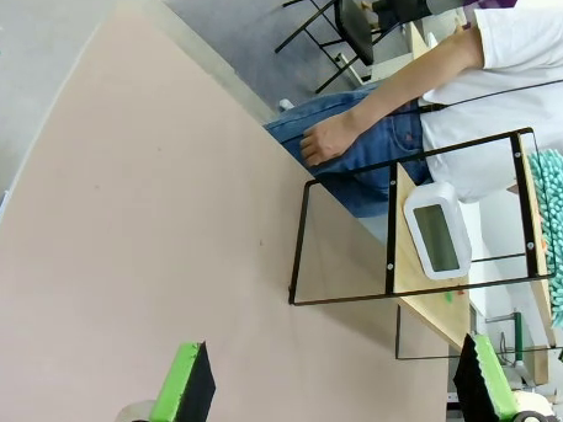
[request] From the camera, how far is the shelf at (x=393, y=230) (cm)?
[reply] Approximately 57.4 centimeters.
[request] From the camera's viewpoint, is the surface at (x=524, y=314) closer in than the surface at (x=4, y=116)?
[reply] no
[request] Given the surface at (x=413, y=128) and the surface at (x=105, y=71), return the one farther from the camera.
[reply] That's the surface at (x=413, y=128).
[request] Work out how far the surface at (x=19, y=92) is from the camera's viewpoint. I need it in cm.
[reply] Depth: 119.2 centimeters.
